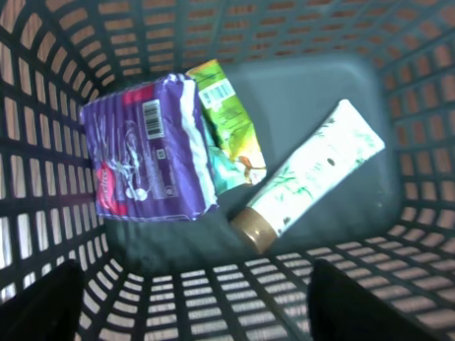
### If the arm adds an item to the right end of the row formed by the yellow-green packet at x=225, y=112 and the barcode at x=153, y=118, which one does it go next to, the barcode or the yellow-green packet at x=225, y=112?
The yellow-green packet.

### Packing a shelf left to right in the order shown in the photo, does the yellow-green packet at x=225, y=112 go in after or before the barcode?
After.

